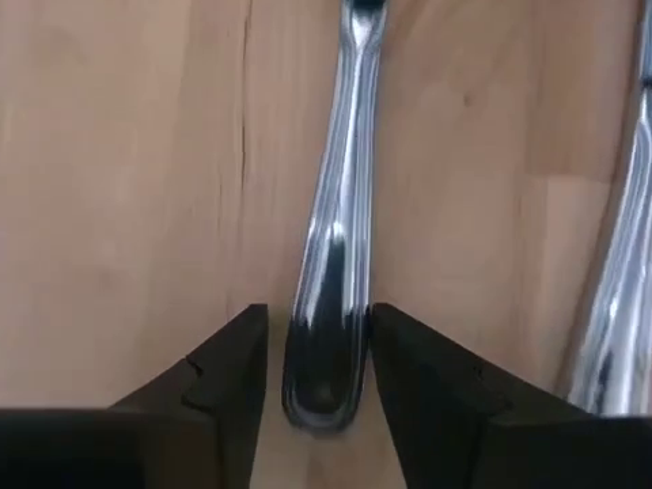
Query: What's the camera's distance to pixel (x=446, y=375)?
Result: Approx. 0.072 m
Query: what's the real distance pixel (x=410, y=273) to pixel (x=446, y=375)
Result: Approx. 0.037 m
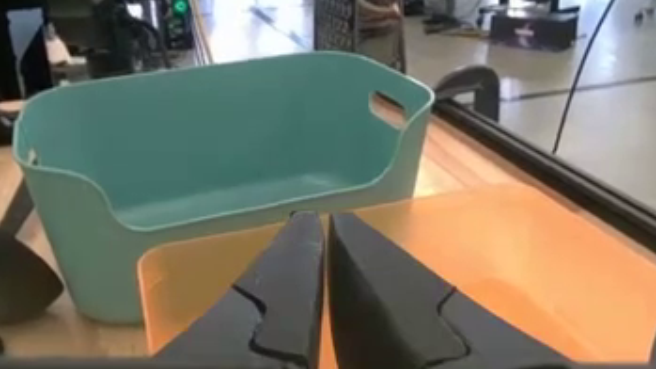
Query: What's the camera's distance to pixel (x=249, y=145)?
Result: Approx. 0.547 m
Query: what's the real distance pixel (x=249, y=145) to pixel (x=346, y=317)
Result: Approx. 0.469 m
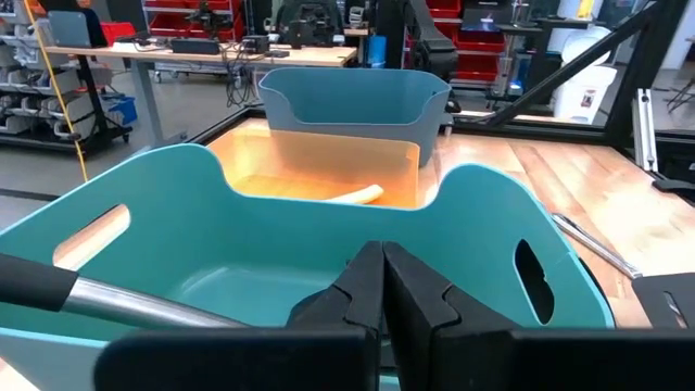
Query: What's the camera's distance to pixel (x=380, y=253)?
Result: Approx. 0.093 m
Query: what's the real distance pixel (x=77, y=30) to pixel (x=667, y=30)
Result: Approx. 2.870 m
